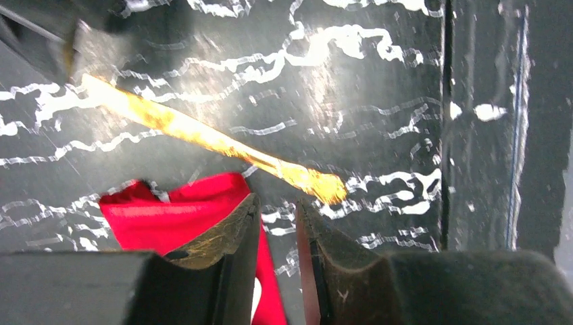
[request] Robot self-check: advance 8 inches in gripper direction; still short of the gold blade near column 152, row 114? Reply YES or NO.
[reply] NO.
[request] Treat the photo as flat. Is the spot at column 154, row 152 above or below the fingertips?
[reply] Above.
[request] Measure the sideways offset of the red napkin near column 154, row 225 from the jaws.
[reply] 3.5 inches left.
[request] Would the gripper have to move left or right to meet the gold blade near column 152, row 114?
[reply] Left.
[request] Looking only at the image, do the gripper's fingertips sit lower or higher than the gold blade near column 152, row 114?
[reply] Lower.
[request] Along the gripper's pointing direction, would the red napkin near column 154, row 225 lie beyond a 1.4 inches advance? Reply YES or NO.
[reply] NO.
